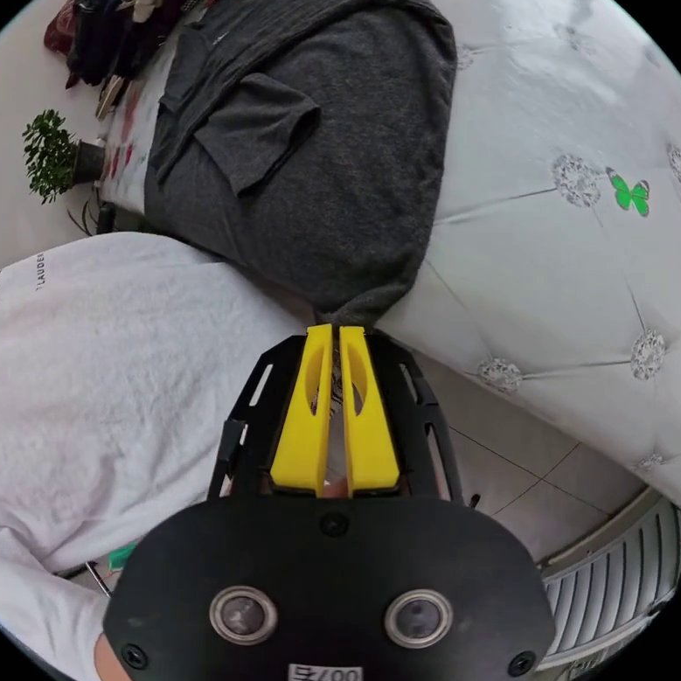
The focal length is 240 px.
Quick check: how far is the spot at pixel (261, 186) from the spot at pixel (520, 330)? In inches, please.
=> 9.1 in
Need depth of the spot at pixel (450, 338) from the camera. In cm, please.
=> 16.0 cm
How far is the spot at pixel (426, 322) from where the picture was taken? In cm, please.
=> 16.5 cm
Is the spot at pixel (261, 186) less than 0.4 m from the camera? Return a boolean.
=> true
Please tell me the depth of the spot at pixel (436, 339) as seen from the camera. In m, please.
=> 0.167 m
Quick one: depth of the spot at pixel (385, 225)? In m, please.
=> 0.147 m
